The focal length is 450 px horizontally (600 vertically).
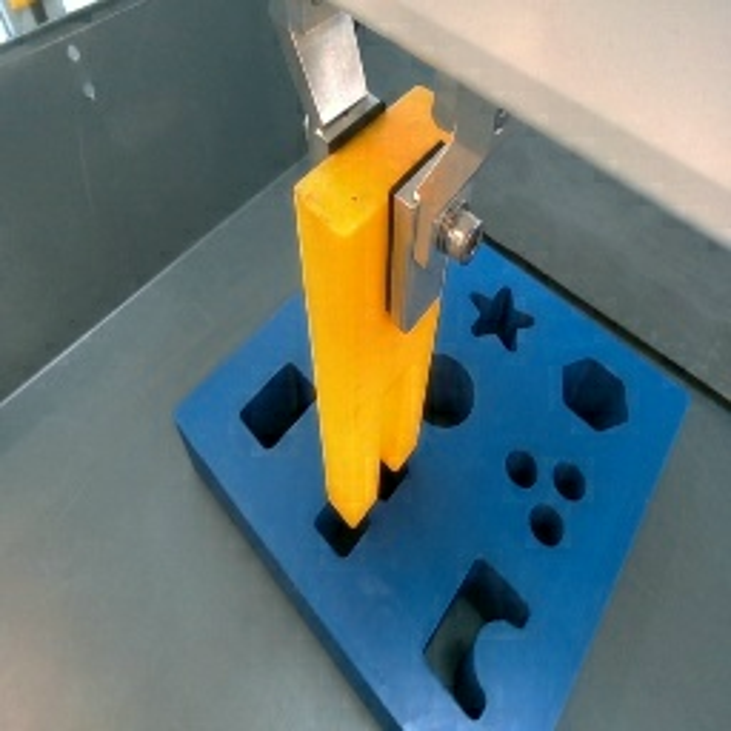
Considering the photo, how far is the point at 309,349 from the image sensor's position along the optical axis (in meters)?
0.289

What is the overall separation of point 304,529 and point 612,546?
0.162 m

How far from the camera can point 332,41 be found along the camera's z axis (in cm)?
11.1

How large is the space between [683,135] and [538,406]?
0.225 m

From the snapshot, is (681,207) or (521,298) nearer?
(681,207)

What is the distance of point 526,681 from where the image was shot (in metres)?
0.201

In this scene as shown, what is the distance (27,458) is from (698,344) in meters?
0.492

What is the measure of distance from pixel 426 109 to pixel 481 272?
20.9 centimetres

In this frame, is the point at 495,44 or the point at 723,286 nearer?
the point at 495,44

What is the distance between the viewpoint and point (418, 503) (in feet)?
0.792

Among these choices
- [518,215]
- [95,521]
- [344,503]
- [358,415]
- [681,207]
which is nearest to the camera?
[681,207]

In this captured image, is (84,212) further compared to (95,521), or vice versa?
(84,212)

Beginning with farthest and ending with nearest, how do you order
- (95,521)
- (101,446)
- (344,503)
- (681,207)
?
(101,446) > (95,521) > (344,503) > (681,207)

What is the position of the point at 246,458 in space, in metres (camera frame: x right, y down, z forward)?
(-0.062, 0.040, 0.252)

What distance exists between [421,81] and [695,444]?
0.329m

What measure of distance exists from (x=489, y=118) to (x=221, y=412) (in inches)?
8.39

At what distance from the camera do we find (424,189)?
0.110 m

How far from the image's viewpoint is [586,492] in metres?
0.246

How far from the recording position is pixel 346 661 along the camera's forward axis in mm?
214

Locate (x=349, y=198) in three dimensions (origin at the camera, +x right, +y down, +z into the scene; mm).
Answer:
(-2, -32, 114)

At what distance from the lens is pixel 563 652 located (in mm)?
207

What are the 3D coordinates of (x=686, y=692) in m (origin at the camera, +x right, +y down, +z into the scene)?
(0.182, 0.136, 0.244)

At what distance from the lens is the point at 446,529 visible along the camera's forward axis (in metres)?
0.235
